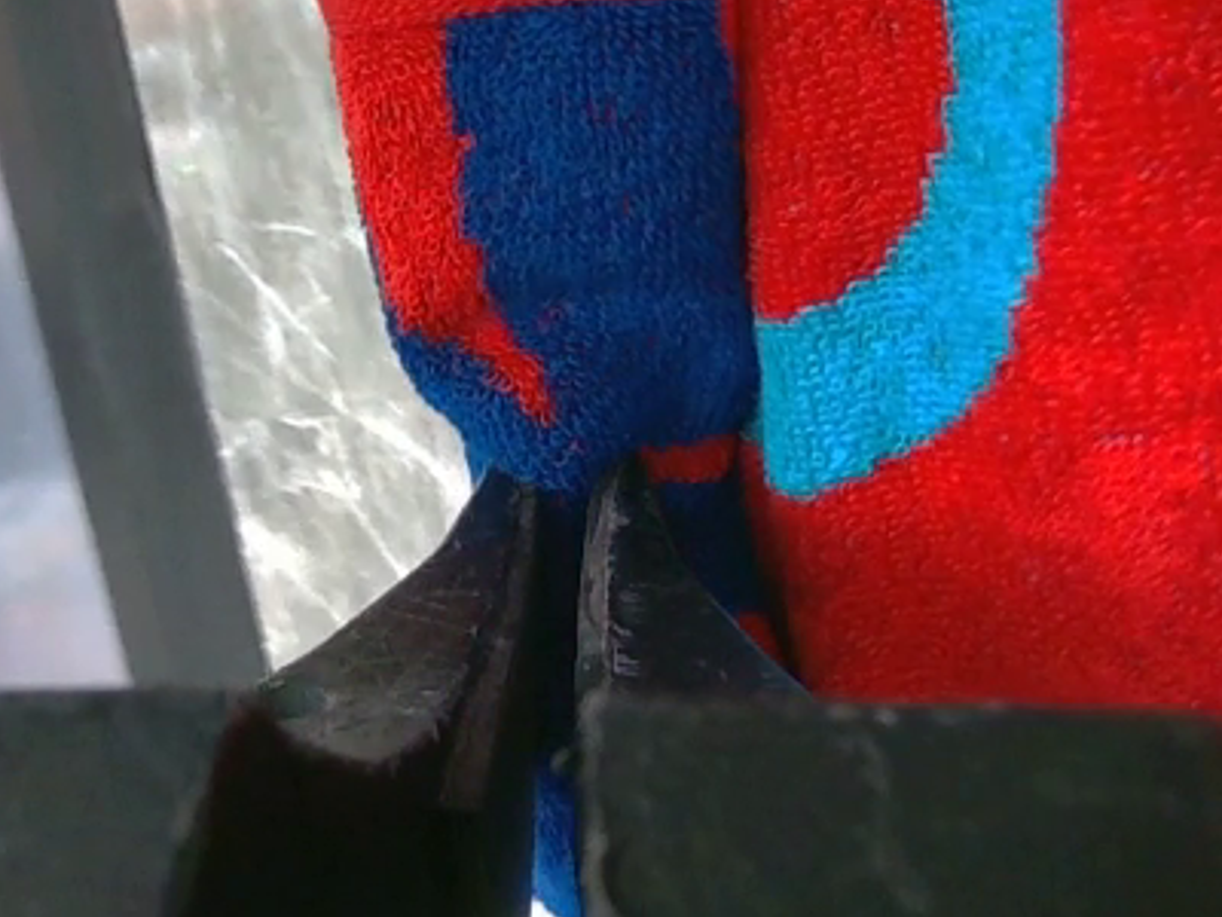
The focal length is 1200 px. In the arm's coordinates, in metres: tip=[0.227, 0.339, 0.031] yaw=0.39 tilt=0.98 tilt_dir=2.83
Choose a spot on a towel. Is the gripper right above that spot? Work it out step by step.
Towel: at (1147, 22)
Spot straight below the gripper: (601, 469)
Error right in the picture: about 0.062 m
Error up in the picture: about 0.058 m
Picture right, in the arm's axes = (cos(yaw), sin(yaw)) = (cos(0.39), sin(0.39)) = (0.925, 0.380)
Picture up, in the arm's axes = (-sin(yaw), cos(yaw)) = (-0.380, 0.925)
Move = error right * picture right + error up * picture up = 0.062 * (0.925, 0.380) + 0.058 * (-0.380, 0.925) = (0.035, 0.077) m
Goal = tip + move = (0.227, 0.339) + (0.035, 0.077) = (0.262, 0.416) m
Distance to move = sqrt(0.035^2 + 0.077^2) = 0.085 m
Lined up (within 0.02 m)? 0.085 >= 0.02, so no
